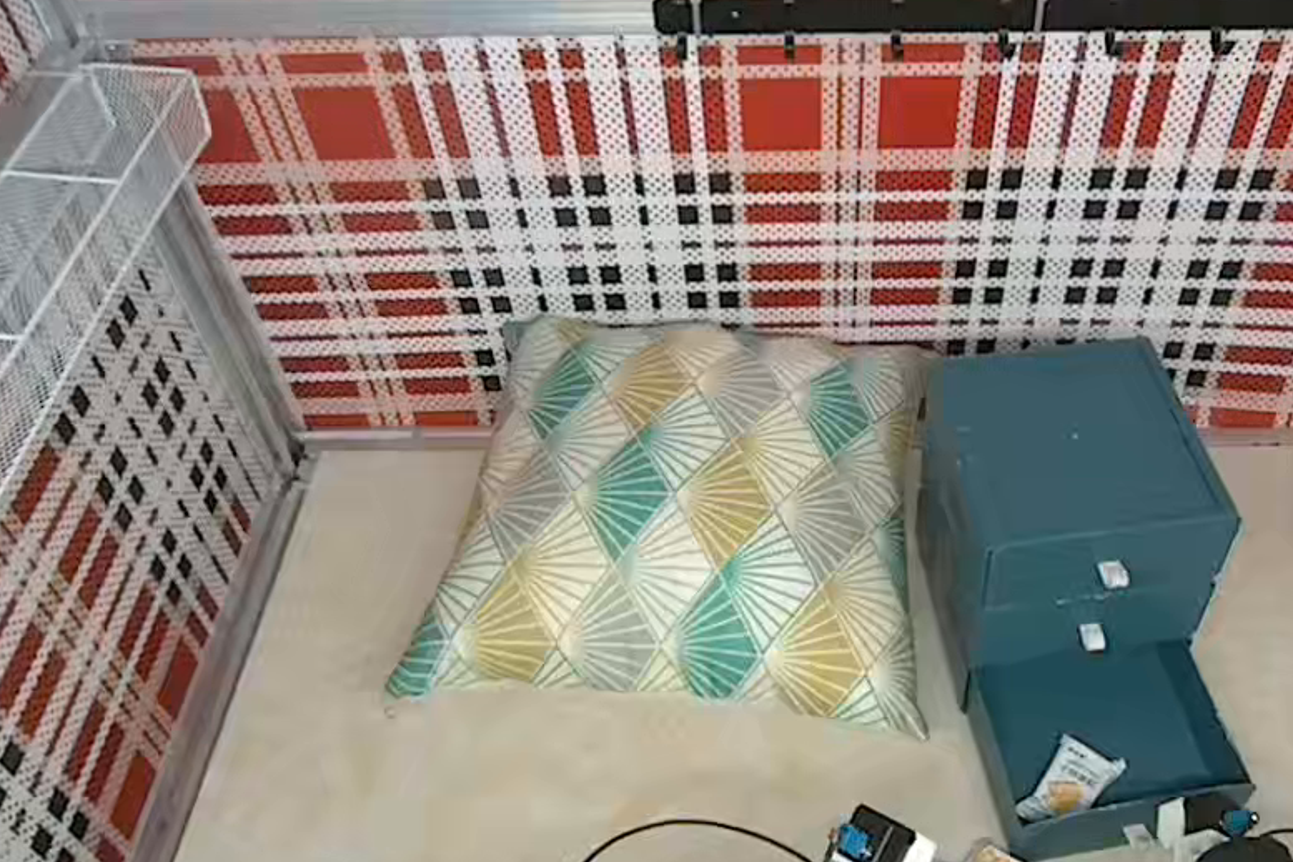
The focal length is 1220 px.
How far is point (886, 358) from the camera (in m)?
1.134
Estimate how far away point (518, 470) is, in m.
1.016
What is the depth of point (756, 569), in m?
0.948
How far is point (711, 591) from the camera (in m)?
0.939
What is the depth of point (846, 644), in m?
0.938
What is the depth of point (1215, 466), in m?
0.915
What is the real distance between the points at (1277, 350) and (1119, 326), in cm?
16.6
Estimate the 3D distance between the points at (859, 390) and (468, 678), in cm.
41.6
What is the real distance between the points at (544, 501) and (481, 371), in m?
0.334
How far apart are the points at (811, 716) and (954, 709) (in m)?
0.149
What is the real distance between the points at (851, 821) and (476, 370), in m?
0.749
